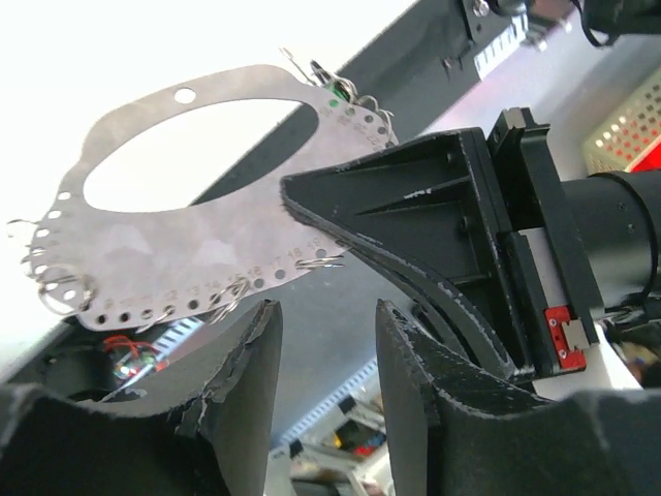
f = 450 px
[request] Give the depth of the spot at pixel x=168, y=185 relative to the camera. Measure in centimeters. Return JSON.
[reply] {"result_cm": 38.7}
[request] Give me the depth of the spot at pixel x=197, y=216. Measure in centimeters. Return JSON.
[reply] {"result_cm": 21.2}
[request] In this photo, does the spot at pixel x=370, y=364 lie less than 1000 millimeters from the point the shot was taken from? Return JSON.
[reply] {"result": true}
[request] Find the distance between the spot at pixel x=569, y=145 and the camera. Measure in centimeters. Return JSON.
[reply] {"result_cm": 65.3}
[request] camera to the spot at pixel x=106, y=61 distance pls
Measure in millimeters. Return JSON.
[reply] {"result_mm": 310}
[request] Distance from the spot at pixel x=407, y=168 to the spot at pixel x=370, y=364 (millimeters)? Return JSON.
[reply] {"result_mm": 592}
